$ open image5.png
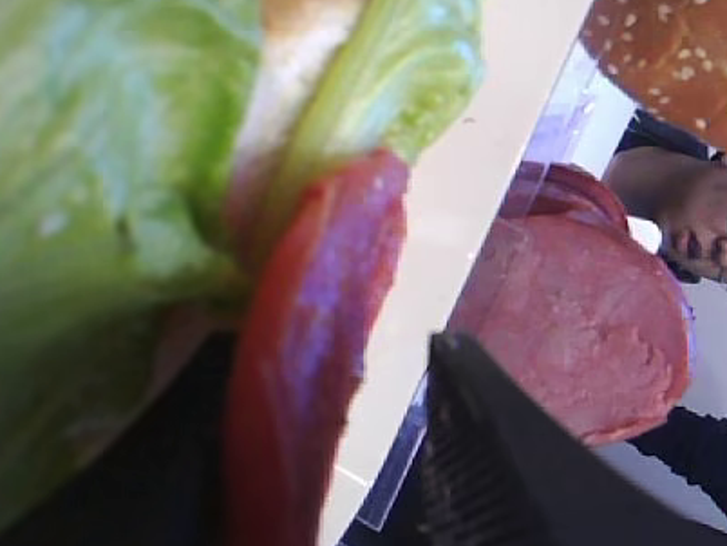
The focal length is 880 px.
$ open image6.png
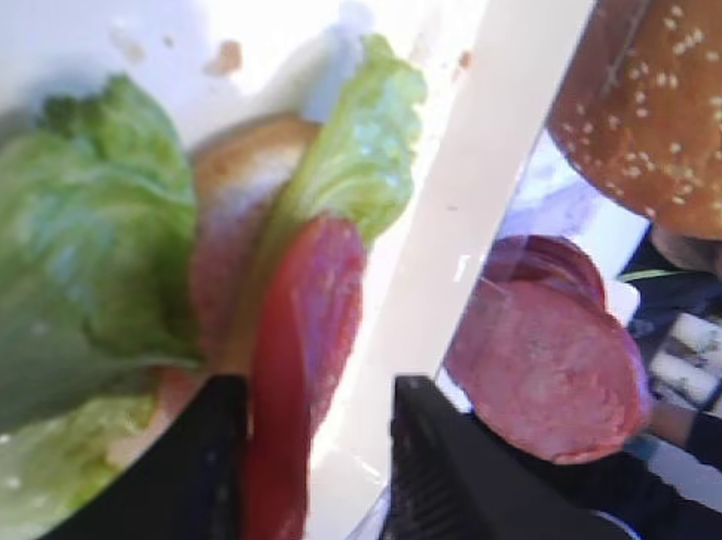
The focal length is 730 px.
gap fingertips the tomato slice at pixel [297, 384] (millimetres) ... 14
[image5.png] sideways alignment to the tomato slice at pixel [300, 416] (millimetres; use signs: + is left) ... 5
